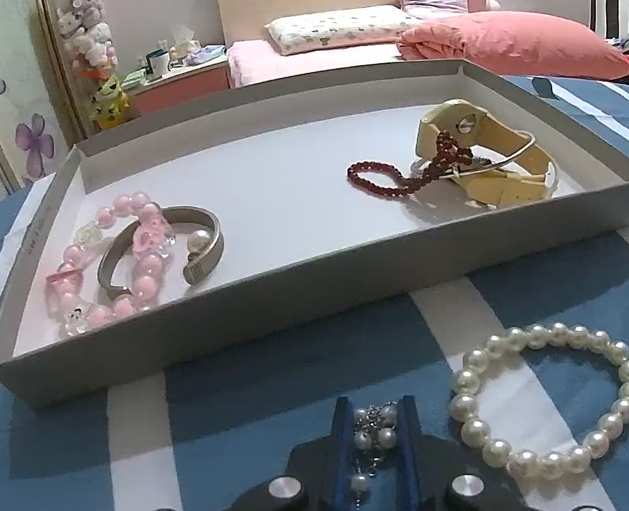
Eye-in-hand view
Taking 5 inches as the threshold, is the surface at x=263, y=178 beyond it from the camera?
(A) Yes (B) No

(A)

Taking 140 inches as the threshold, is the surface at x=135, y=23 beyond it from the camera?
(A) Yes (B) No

(B)

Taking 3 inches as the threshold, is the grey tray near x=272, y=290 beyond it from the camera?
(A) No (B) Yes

(B)

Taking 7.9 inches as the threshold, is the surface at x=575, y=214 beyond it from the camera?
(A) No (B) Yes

(A)

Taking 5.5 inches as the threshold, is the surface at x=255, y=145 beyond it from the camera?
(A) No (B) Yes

(B)

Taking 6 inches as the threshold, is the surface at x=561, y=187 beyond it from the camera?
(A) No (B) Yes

(B)

